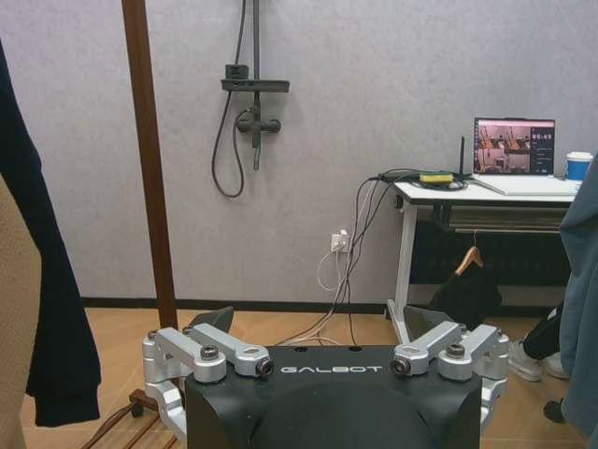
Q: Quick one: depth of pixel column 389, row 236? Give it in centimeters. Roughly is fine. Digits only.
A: 179
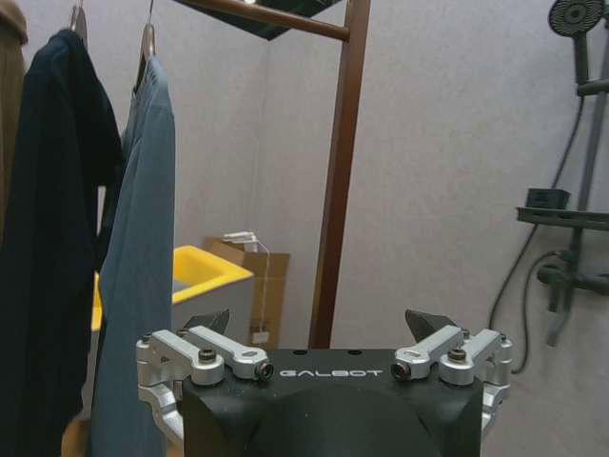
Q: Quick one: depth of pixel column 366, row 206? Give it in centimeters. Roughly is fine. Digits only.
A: 175
